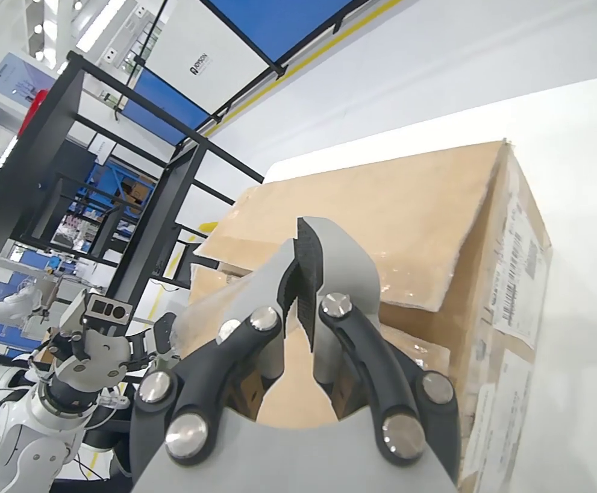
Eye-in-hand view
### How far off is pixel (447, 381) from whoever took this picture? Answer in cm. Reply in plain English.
From where the picture was taken, pixel (447, 381) is about 7.1 centimeters away.

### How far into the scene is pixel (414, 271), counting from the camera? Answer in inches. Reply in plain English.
From where the picture was taken, pixel (414, 271) is about 5.8 inches away.

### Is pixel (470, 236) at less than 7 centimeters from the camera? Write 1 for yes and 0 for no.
0

